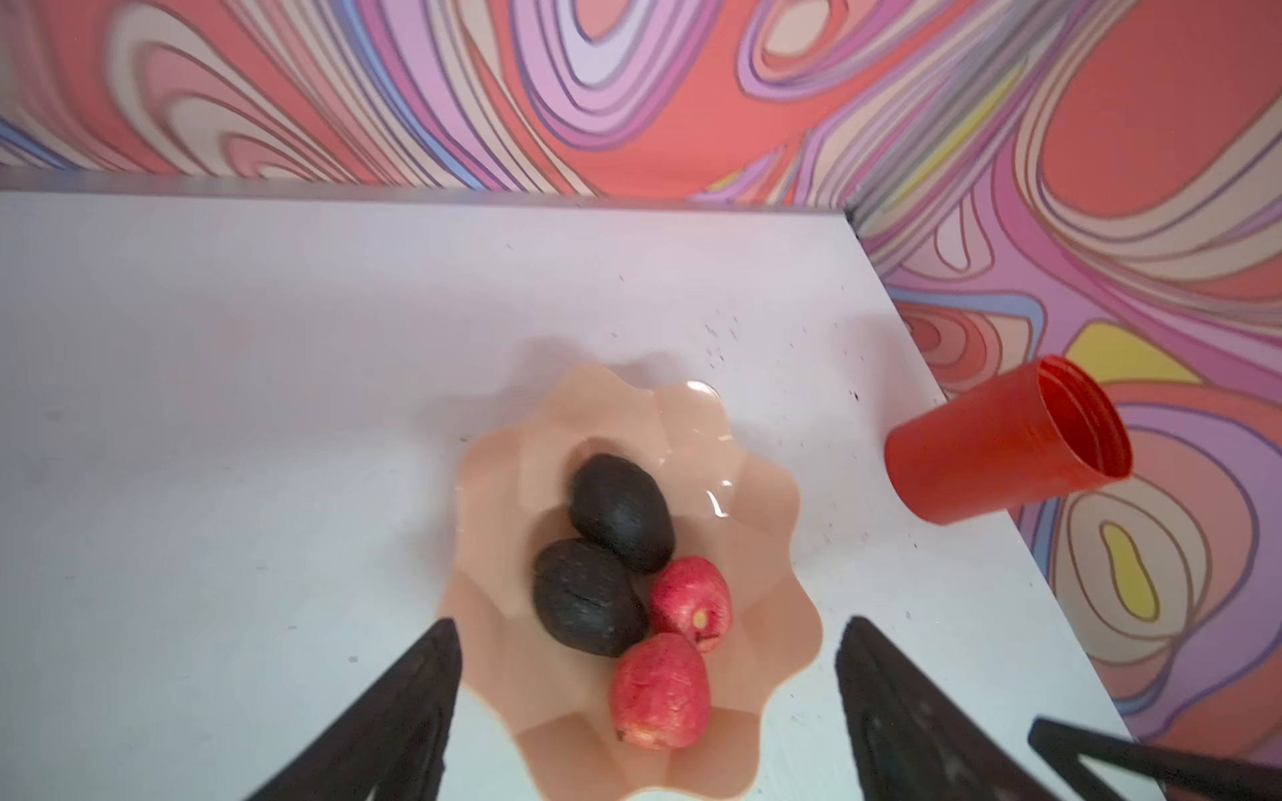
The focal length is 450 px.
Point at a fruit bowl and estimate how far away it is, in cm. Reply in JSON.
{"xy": [732, 496], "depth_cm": 35.9}
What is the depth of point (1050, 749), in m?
0.194
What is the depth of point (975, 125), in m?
0.553
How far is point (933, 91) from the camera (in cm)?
55.4
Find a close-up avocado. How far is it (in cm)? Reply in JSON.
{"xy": [621, 515], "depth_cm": 29.3}
